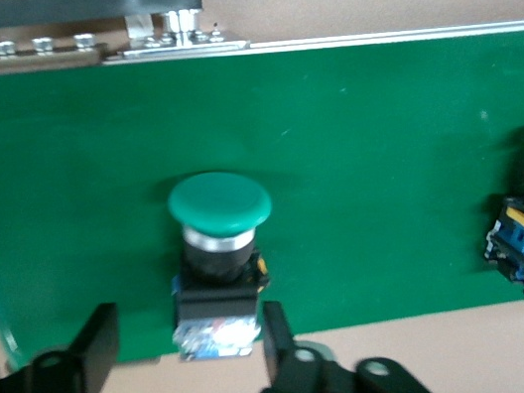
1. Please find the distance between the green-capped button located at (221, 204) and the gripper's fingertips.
5.5 centimeters
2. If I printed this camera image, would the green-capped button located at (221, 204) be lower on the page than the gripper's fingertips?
no
